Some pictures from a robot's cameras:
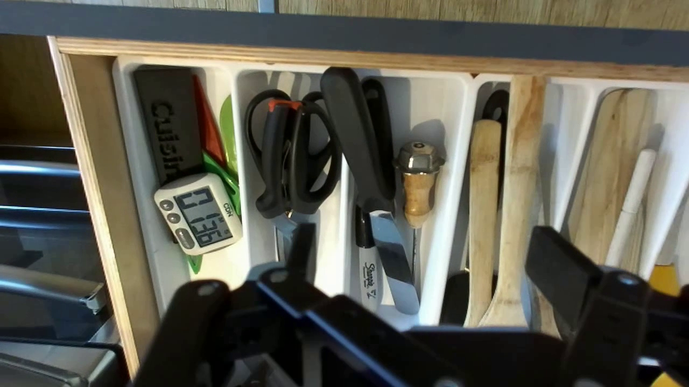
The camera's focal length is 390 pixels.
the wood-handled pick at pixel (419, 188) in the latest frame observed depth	0.350 meters.
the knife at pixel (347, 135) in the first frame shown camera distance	0.302 meters.
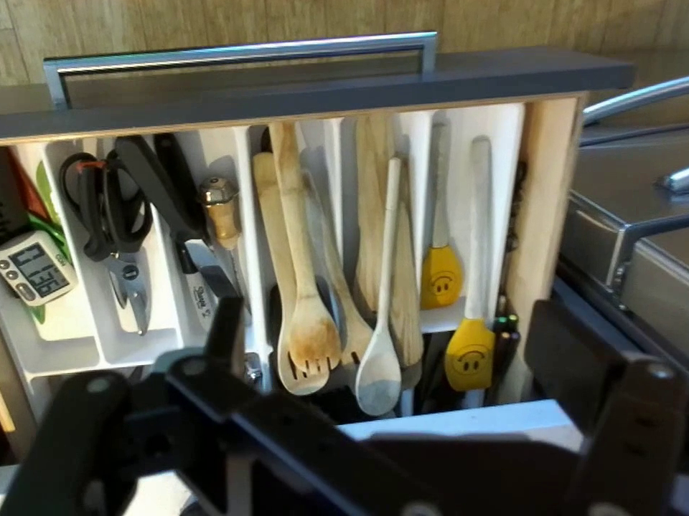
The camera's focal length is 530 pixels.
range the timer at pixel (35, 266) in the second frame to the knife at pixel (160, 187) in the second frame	0.178 meters.
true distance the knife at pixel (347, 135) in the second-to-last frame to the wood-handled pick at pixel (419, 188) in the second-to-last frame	0.090 meters.
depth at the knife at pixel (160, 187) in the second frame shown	0.499 meters.
